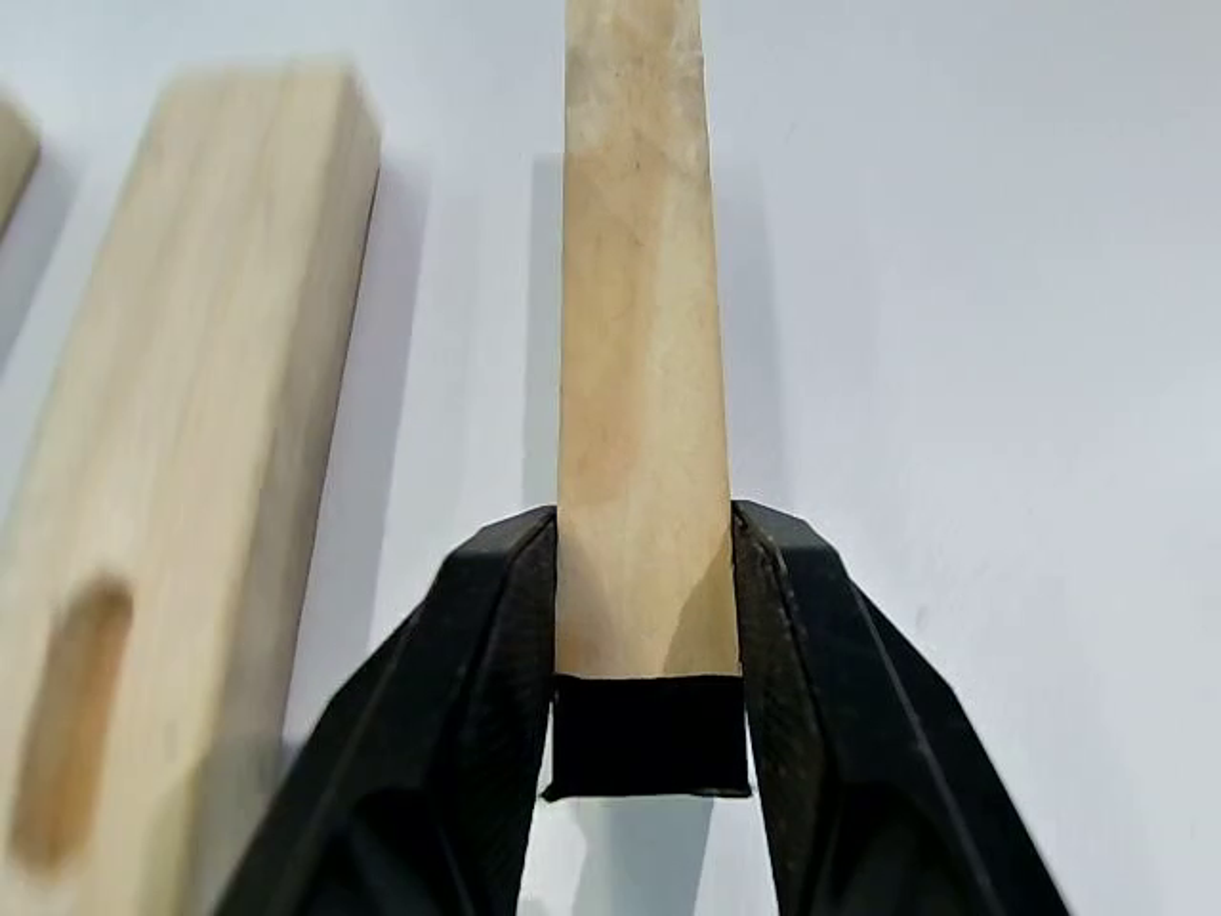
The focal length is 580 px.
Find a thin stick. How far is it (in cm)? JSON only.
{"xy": [643, 287], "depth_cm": 11.1}
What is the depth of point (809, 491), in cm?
12.5
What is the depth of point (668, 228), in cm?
11.4
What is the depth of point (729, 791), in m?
0.088
